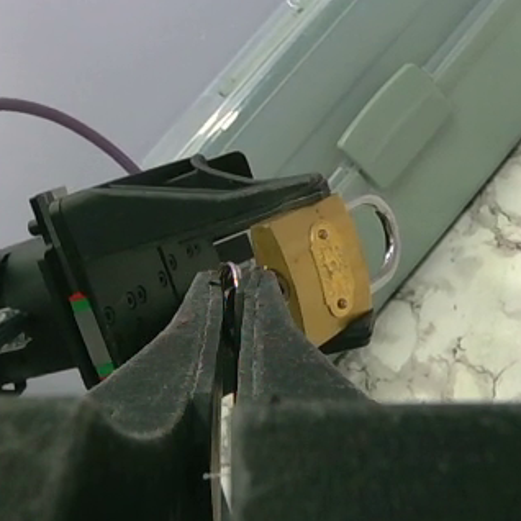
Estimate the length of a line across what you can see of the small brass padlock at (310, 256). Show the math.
Real span: about 3.5 cm
Endpoints: (293, 212), (340, 331)
Span in the image = sqrt((340 - 293)^2 + (331 - 212)^2) = 128 px
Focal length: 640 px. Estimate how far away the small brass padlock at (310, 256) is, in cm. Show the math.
Distance = focal length * real span / span in the image = 640 * 3.5 / 128 = 17.5 cm
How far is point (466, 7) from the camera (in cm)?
51.9
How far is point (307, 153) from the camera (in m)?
0.504
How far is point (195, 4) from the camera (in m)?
0.667
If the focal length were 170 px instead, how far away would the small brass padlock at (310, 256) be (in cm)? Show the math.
Distance = focal length * real span / span in the image = 170 * 3.5 / 128 = 4.6 cm
